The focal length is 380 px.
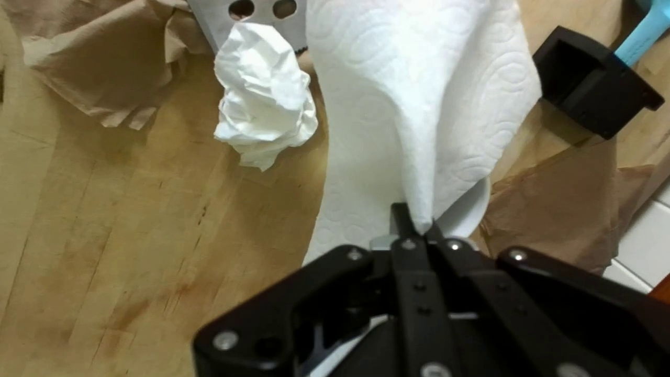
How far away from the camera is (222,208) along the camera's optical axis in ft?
0.98

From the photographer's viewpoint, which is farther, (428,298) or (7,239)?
(7,239)

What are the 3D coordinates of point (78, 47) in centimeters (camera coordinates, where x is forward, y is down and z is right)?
(20.8, -7.7, -14.0)

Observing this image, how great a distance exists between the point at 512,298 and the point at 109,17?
9.16 inches

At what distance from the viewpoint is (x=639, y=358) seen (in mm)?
91

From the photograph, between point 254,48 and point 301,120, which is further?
point 301,120

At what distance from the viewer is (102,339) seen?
0.33m

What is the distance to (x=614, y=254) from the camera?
0.43m

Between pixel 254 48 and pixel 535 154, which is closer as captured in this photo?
pixel 254 48

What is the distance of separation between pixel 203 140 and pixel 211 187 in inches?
1.49

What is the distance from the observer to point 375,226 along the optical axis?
0.18 metres

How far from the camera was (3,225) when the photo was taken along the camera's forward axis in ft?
0.86

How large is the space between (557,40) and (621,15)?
0.07 m

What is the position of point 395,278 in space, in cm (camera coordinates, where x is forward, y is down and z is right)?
(10.1, 2.3, 1.5)

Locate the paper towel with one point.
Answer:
(361, 131)

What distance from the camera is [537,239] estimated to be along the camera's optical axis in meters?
0.39

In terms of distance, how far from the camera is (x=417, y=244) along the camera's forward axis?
128mm

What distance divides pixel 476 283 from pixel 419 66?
0.08 meters
